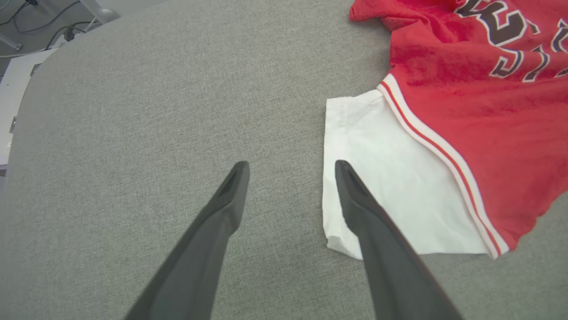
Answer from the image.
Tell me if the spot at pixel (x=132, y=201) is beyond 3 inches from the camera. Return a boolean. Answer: True
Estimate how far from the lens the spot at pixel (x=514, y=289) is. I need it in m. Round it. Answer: Around 0.15 metres.
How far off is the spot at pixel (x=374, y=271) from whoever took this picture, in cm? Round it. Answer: Around 6 centimetres.
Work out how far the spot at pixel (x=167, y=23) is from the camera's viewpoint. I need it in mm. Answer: Around 264 millimetres.
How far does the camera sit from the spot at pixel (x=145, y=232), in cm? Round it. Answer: Around 18 centimetres.
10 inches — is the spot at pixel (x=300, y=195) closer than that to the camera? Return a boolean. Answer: True
